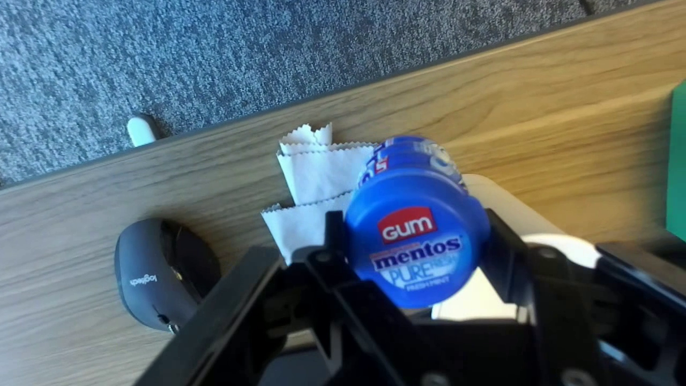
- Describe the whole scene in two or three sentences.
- A wrist or hand-held camera looks down past a black gripper at a blue gum tub, with a wood-grain tabletop below. A dark Logitech mouse lies to the left, white cloths with zigzag edges lie near the middle, and part of a green object shows at the right edge. Blue-grey carpet is visible beyond the edge of the table.
- Of the spot at x=207, y=367 and the spot at x=106, y=295, which has the smaller depth? Reply in plain English.
- It looks like the spot at x=207, y=367 is nearer.
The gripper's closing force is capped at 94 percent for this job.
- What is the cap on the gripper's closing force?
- The closing force is capped at 94 percent.
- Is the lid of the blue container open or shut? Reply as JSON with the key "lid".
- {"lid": "shut"}
- Which of the spot at x=330, y=325 or the folded white cloth near x=324, y=176 is the shorter distance from the camera? Reply in plain English.
- The spot at x=330, y=325, I think.
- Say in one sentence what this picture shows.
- A black gripper is around a blue tub of Mentos gum above a wooden surface with a mouse and white cloths on it.
